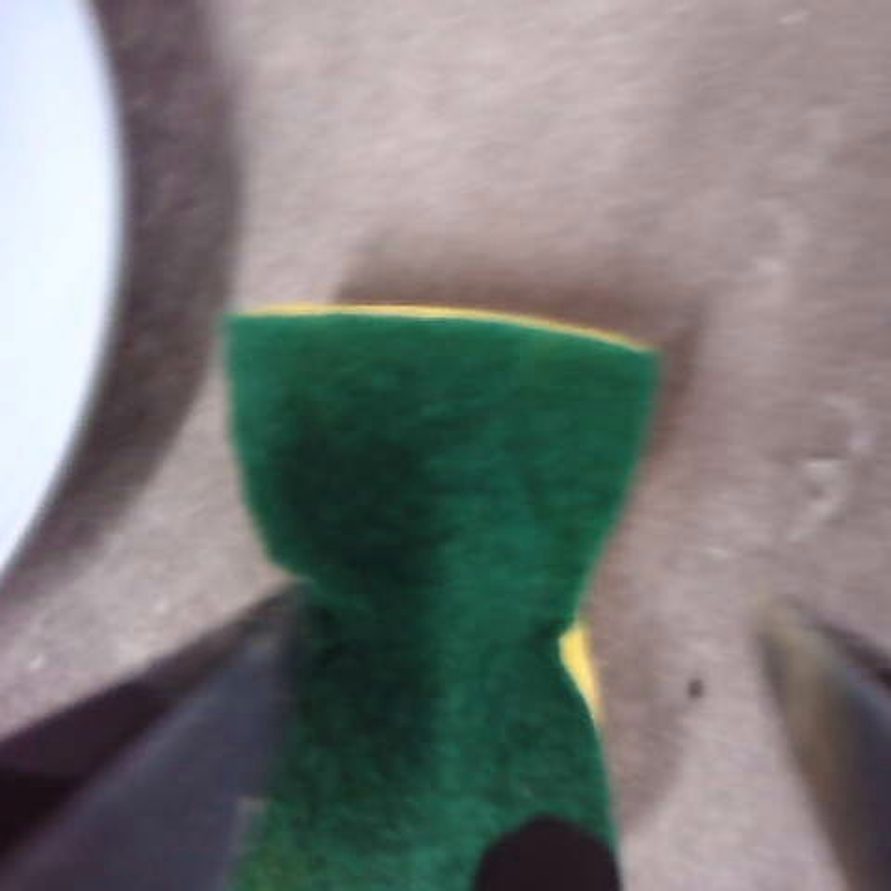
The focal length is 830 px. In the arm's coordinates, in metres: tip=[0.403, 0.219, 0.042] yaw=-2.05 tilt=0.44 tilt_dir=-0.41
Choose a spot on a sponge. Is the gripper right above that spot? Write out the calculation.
Sponge: at (437, 503)
Spot straight below the gripper: (533, 604)
Offset right in the picture ≈ -0.014 m
Offset up in the picture ≈ 0.016 m
Picture right, in the arm's axes = (cos(yaw), sin(yaw)) = (cos(-2.05), sin(-2.05)) = (-0.461, -0.887)
Picture up, in the arm's axes = (-sin(yaw), cos(yaw)) = (0.887, -0.461)
Move = offset right · picture right + offset up · picture up = -0.014 · (-0.461, -0.887) + 0.016 · (0.887, -0.461) = (0.021, 0.005) m
Target = tip + move = (0.403, 0.219) + (0.021, 0.005) = (0.424, 0.224) m
Length of the move = √(0.021² + 0.005²) = 0.022 m
Lined up (within 0.02 m)? 0.022 ≥ 0.02, so no
